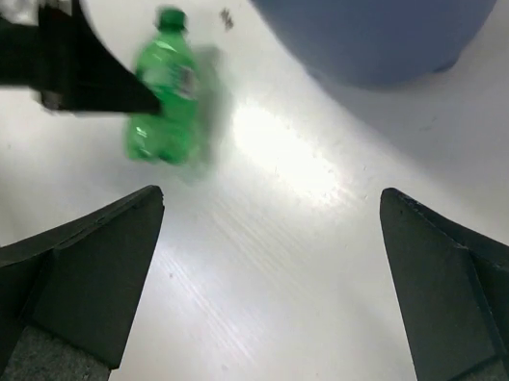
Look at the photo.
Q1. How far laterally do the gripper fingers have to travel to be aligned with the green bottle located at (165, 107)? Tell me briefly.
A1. 4.2 in left.

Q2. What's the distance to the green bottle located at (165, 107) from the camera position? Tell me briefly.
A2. The depth is 13.9 in.

